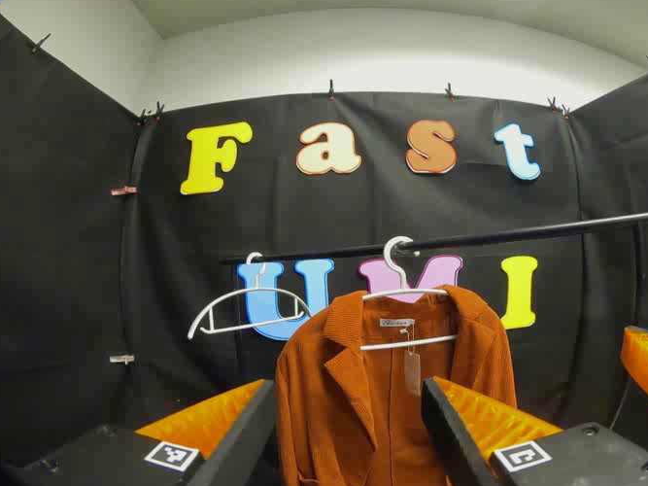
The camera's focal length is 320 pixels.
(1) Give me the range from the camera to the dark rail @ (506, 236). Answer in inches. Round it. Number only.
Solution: 14
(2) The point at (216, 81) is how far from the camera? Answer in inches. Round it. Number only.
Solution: 63
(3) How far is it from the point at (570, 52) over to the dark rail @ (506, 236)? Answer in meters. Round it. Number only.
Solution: 2.43
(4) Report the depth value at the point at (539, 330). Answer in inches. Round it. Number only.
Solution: 36
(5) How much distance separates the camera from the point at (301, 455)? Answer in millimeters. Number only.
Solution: 415
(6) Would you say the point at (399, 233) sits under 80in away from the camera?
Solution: Yes.
